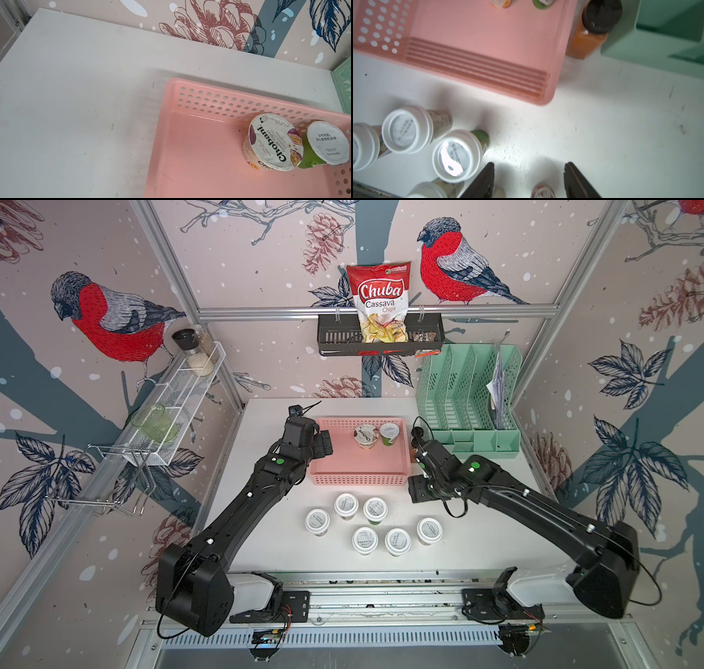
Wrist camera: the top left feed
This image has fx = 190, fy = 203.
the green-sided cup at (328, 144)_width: 76 millimeters
